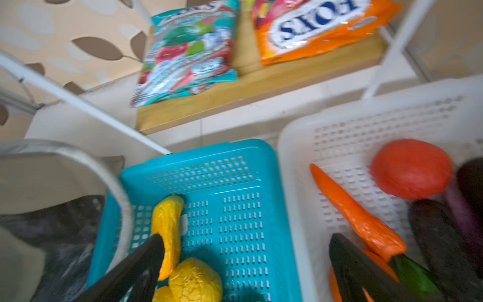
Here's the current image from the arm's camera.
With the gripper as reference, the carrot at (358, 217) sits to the right.
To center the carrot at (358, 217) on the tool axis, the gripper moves 15 cm right and 9 cm down.
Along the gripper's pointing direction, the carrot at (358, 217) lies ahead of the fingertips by 10 cm.
